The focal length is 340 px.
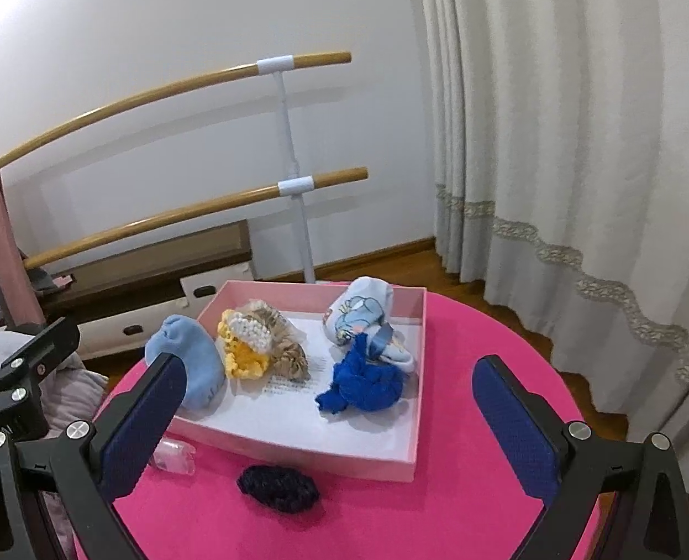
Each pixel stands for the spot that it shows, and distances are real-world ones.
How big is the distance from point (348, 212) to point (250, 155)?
0.62m

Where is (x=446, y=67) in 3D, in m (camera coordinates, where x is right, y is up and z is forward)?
(0.460, 0.914, 1.234)

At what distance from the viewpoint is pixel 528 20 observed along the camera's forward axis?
804mm

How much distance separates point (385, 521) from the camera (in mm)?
248

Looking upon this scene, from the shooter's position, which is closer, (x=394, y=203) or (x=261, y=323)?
(x=261, y=323)

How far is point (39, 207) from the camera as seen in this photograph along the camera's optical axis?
1.25m

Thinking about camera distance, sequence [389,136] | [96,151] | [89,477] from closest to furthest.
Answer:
[89,477], [96,151], [389,136]

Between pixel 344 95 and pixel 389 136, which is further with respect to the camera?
pixel 389 136

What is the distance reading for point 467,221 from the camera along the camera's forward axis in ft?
4.94

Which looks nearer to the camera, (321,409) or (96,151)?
(321,409)

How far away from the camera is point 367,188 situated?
71.69 inches

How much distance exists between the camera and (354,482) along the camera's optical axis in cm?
28.5

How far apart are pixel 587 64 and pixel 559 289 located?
2.734 feet

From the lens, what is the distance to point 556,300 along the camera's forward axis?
118.5 centimetres

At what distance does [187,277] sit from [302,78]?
3.501ft

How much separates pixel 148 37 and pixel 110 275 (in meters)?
1.14

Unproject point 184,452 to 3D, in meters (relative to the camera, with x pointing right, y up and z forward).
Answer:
(-0.163, -0.183, 0.295)

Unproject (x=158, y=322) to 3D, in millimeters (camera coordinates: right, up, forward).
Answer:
(-856, -208, 1412)

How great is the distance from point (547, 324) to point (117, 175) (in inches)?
82.85

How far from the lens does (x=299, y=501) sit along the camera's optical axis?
0.819ft

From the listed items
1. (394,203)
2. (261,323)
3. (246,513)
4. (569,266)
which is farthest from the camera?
(394,203)

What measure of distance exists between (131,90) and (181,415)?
5.017ft

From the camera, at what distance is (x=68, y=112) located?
1084 mm
